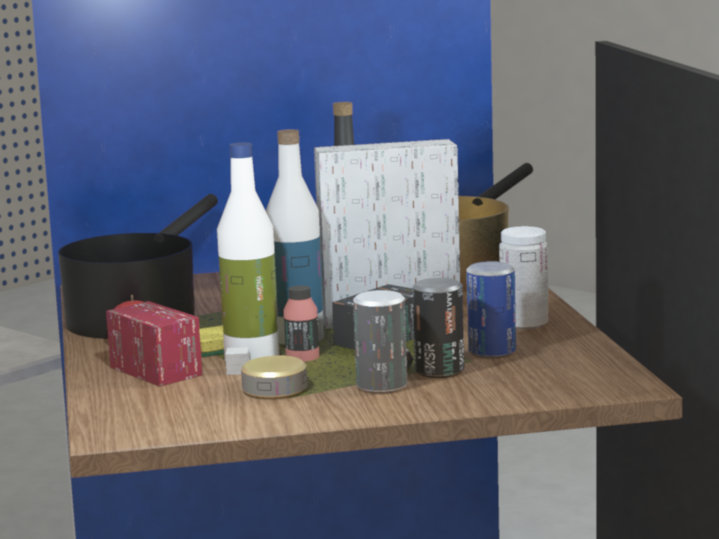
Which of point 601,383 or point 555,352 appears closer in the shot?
point 601,383

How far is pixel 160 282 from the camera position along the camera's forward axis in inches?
96.45

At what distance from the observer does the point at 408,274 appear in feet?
8.079

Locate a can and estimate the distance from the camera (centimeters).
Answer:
(491, 309), 227.2 centimeters

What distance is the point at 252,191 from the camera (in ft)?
7.437

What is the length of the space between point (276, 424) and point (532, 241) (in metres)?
0.535

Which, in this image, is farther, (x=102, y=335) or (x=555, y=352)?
(x=102, y=335)

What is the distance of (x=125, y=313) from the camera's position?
227.6 cm

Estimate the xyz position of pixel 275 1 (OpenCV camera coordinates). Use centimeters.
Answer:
(-14.1, -45.5, 284.4)

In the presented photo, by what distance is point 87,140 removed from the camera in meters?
2.839

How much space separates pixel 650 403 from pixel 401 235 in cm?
51.0

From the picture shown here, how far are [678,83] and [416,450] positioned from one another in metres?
0.918

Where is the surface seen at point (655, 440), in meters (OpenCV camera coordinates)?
(0.481, 0.278, 2.725)

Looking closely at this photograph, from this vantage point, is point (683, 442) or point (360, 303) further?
point (683, 442)

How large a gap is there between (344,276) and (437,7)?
663mm

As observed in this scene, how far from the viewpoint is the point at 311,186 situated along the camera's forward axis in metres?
2.929

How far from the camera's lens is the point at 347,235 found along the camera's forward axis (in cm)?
243.5

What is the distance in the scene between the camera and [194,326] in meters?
2.241
